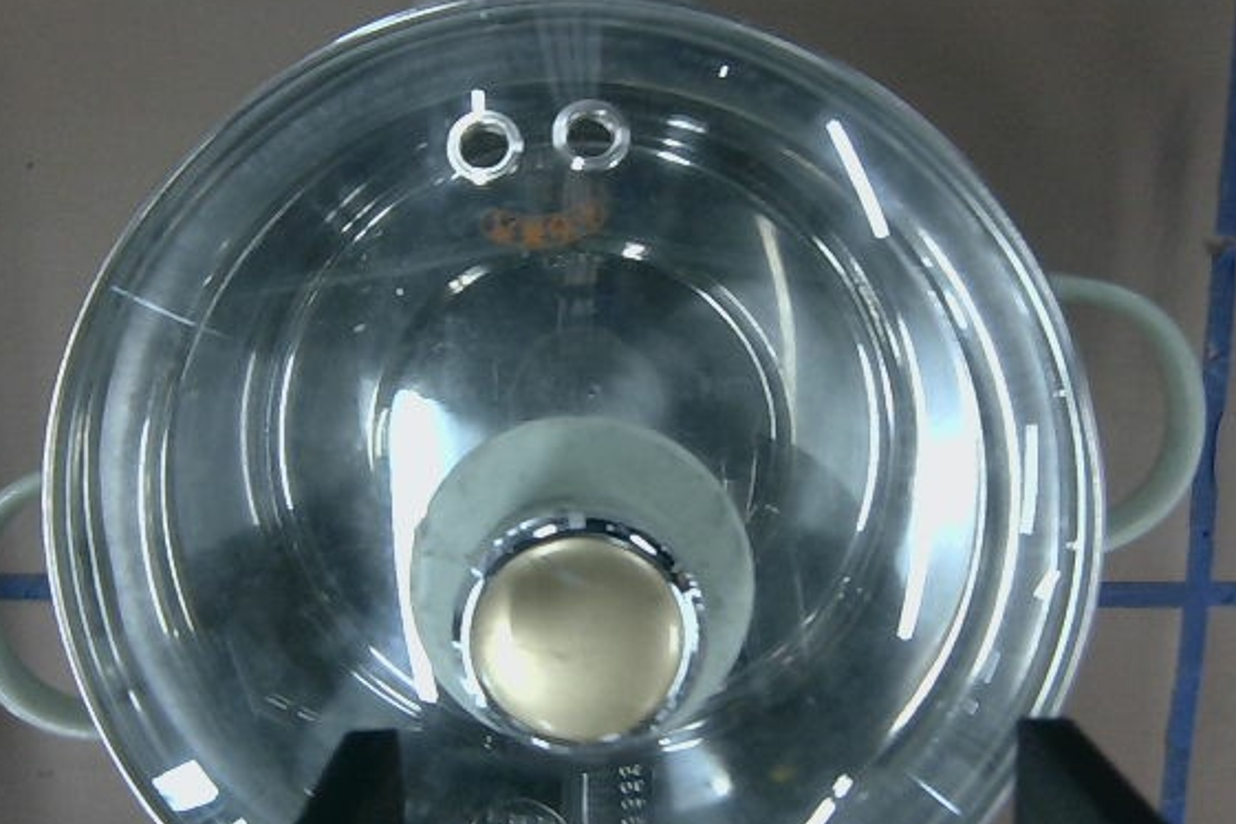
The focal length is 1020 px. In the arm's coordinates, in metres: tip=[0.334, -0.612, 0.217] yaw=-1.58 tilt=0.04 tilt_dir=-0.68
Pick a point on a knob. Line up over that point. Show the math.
Knob: at (580, 637)
Spot straight below the gripper: (689, 690)
Error right in the image ≈ -0.018 m
Error up in the image ≈ 0.011 m
Image right, in the arm's axes = (cos(yaw), sin(yaw)) = (cos(-1.58), sin(-1.58)) = (-0.009, -1.000)
Image up, in the arm's axes = (-sin(yaw), cos(yaw)) = (1.000, -0.009)
Move = error right × image right + error up × image up = -0.018 × (-0.009, -1.000) + 0.011 × (1.000, -0.009) = (0.011, 0.018) m
Target = tip + move = (0.334, -0.612) + (0.011, 0.018) = (0.345, -0.594) m
Length of the move = √(0.011² + 0.018²) = 0.021 m
Lined up before the move (within 0.02 m)? 0.021 ≥ 0.02, so no
